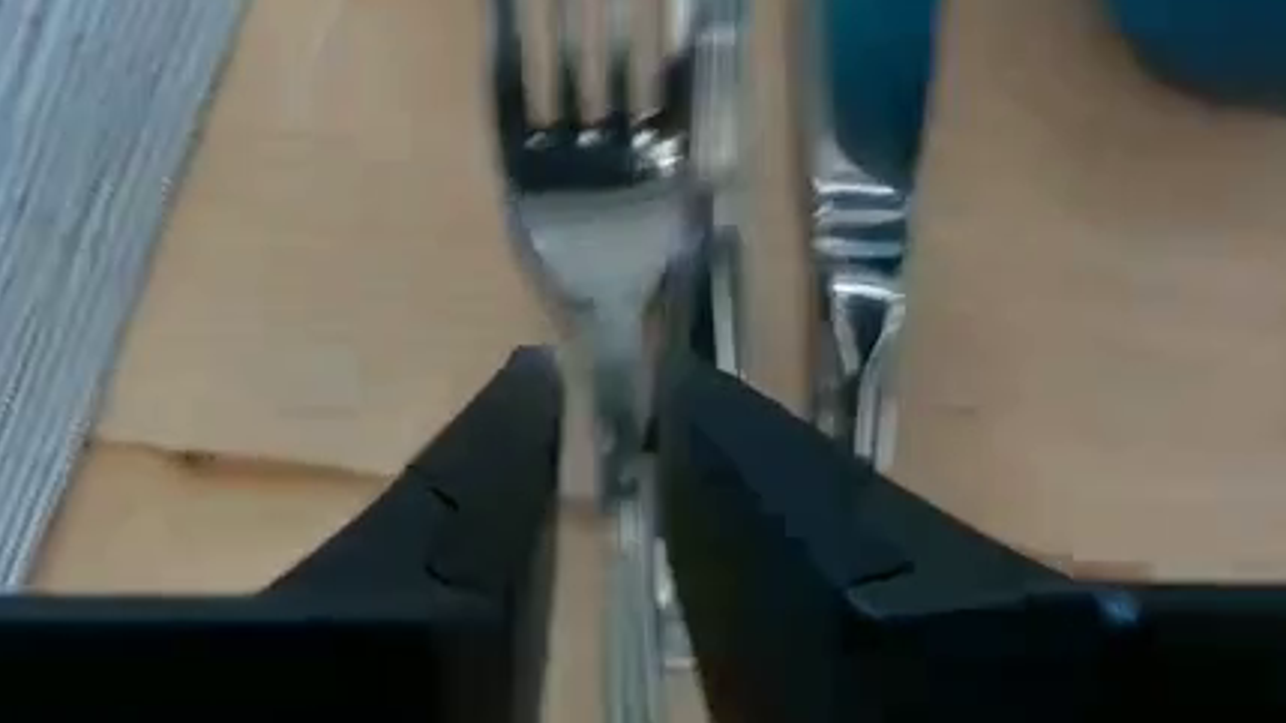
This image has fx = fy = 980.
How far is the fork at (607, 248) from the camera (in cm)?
13.2
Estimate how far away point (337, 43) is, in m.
0.136
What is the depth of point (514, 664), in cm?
6.1
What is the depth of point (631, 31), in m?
0.131
